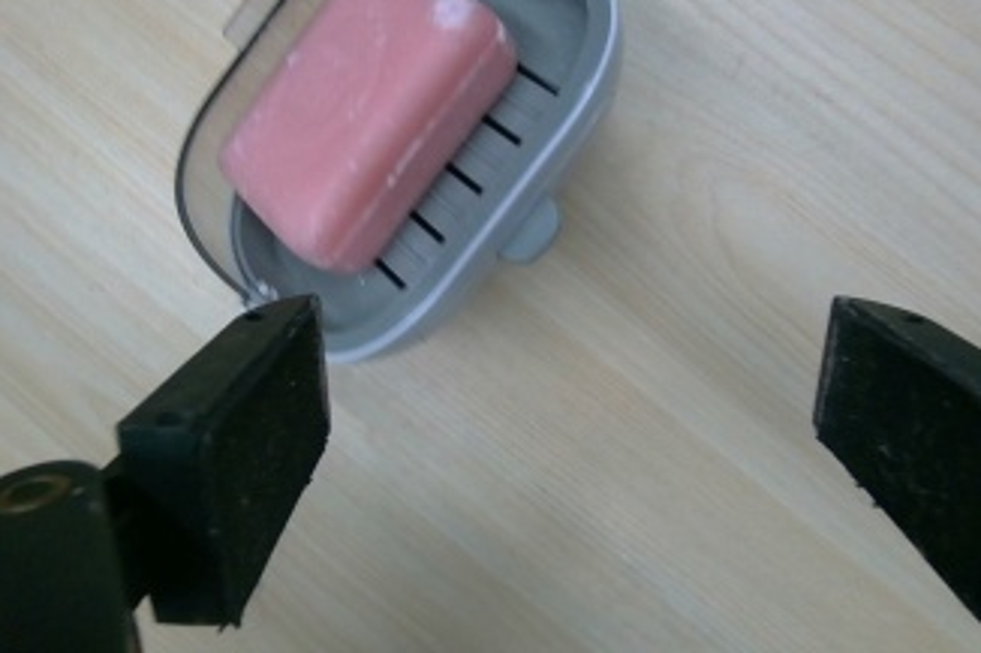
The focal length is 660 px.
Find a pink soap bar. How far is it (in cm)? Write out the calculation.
Pixel: (392, 73)
Opposite edges: (291, 55), (440, 167)
Size in the image = √((440 - 291)² + (167 - 55)²) = 186 px
True size ≈ 4.7 cm
Depth = focal length × true size / size in the image = 660 × 4.7 / 186 = 16.7 cm
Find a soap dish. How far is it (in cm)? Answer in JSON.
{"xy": [485, 215], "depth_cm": 17.7}
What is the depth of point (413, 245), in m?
0.187
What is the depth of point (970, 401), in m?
0.070
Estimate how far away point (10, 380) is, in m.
0.234
